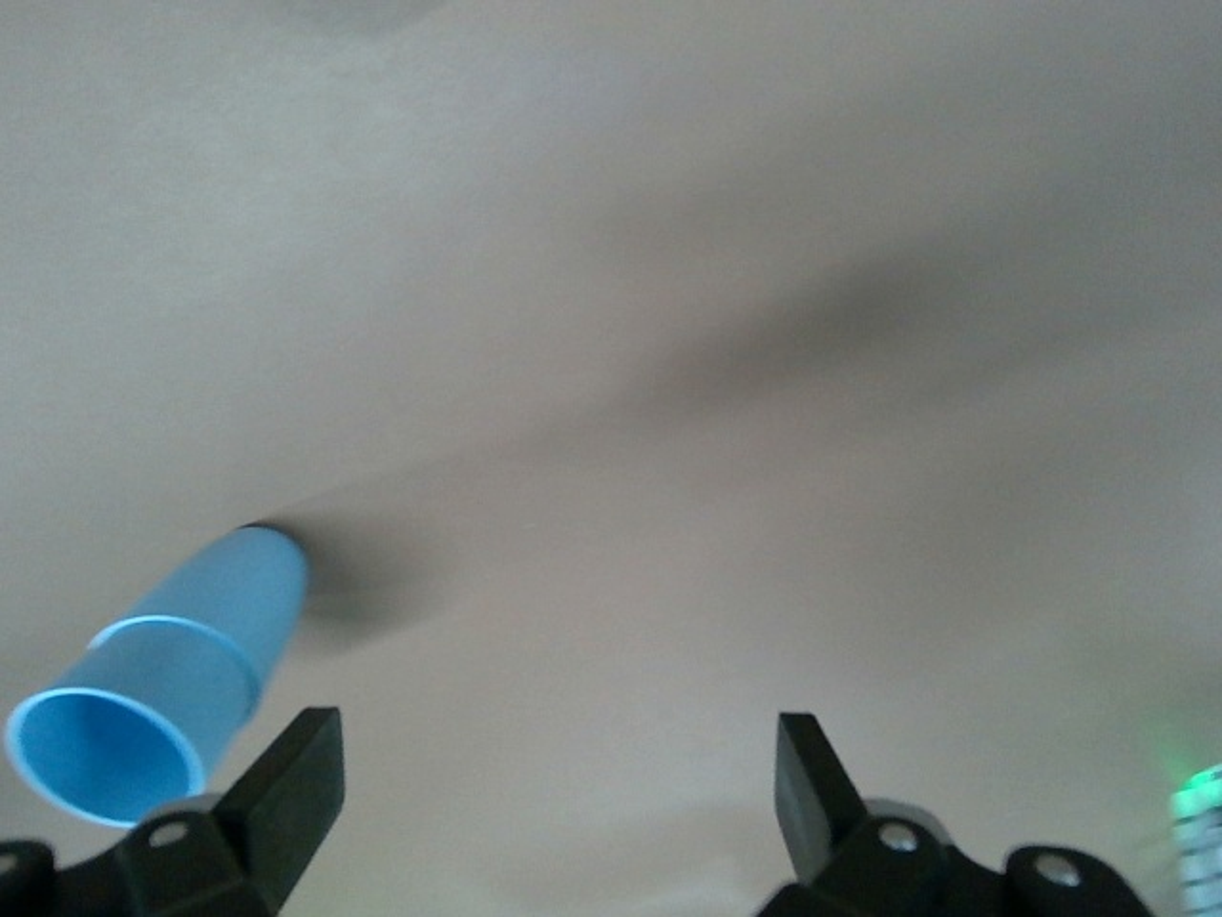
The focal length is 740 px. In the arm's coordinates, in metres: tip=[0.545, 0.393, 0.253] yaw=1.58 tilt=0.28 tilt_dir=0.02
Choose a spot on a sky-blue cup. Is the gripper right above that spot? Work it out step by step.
Sky-blue cup: pixel (125, 736)
Where the gripper would land: (588, 387)
Error right in the image ≈ -0.227 m
Error up in the image ≈ -0.141 m
Image right, in the arm's axes = (cos(yaw), sin(yaw)) = (cos(1.58), sin(1.58)) = (-0.009, 1.000)
Image up, in the arm's axes = (-sin(yaw), cos(yaw)) = (-1.000, -0.009)
Move = error right * image right + error up * image up = -0.227 * (-0.009, 1.000) + (-0.141) * (-1.000, -0.009) = (0.143, -0.226) m
Goal = tip + move = (0.545, 0.393) + (0.143, -0.226) = (0.688, 0.167) m
Length of the move = sqrt(0.143^2 + (-0.226)^2) = 0.267 m
Lined up (within 0.02 m)? 0.267 >= 0.02, so no
